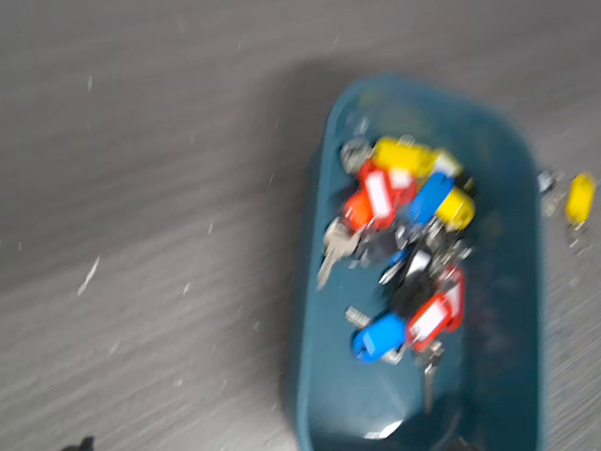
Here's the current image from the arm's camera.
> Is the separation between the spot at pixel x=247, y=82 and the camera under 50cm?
yes
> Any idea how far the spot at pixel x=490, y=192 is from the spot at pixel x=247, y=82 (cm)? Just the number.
20.5
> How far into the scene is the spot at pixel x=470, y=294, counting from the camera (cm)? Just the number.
31.6
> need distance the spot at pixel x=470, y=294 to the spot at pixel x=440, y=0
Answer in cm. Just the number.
26.2
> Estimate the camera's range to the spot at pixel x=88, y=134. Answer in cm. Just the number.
25.1
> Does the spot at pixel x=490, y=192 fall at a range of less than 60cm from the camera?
yes
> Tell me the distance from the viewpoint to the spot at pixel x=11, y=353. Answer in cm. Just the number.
20.6
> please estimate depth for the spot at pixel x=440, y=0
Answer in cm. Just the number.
39.4
